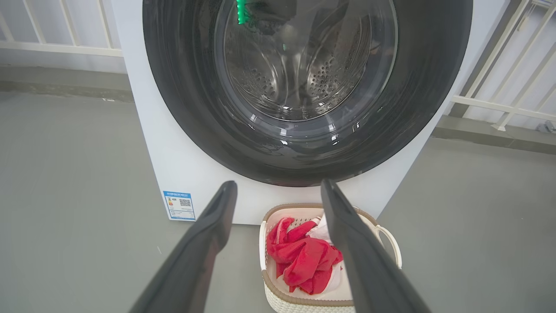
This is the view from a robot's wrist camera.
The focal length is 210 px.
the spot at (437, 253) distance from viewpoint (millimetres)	673
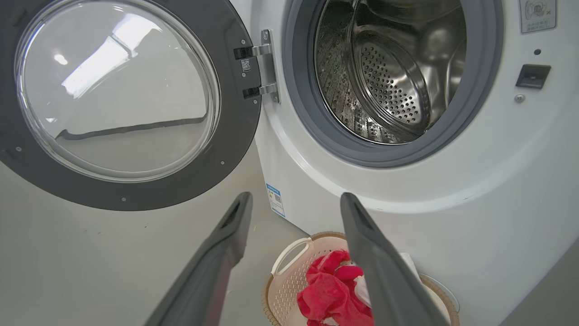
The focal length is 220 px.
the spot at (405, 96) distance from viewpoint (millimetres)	666
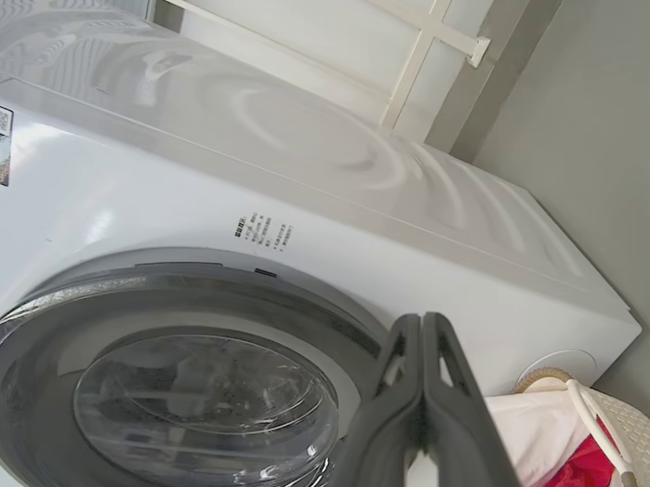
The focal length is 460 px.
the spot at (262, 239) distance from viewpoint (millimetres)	463
